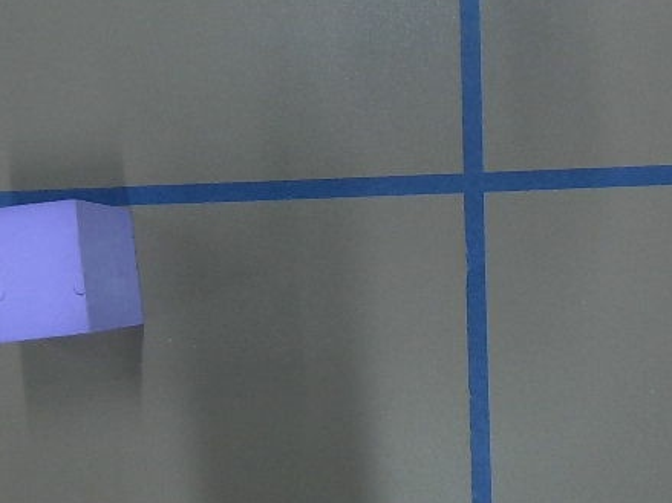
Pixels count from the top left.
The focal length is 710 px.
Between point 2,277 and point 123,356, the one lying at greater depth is point 123,356.
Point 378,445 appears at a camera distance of thirty-six centimetres.
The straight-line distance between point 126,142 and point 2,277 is ten centimetres.
